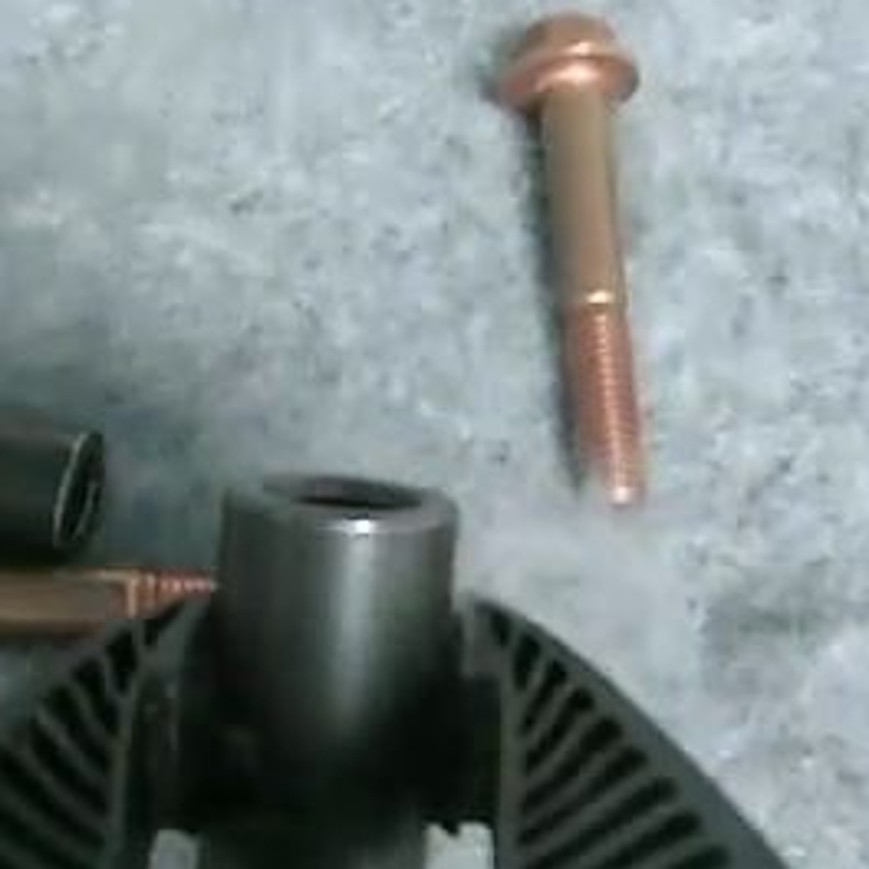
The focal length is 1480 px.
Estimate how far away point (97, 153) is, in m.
0.218
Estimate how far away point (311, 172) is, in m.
0.219
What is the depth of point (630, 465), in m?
0.198
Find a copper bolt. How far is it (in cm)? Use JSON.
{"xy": [571, 67], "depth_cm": 21.4}
